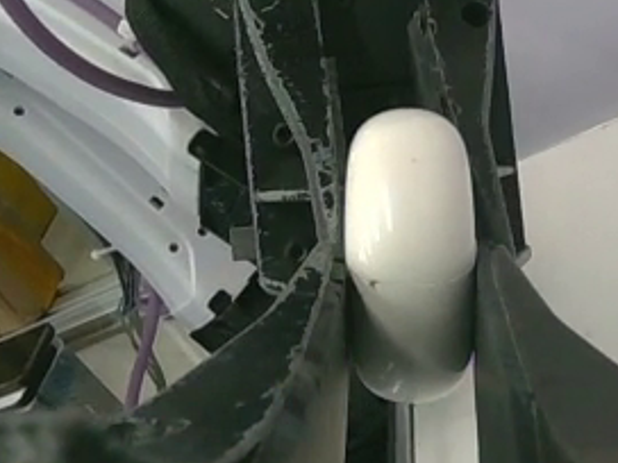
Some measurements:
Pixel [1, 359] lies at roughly 903mm from the camera.
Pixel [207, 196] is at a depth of 379mm.
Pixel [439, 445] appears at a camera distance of 550mm.
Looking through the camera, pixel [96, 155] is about 485mm away.
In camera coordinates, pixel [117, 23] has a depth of 396mm.
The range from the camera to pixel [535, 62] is 771mm.
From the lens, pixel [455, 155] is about 137mm away.
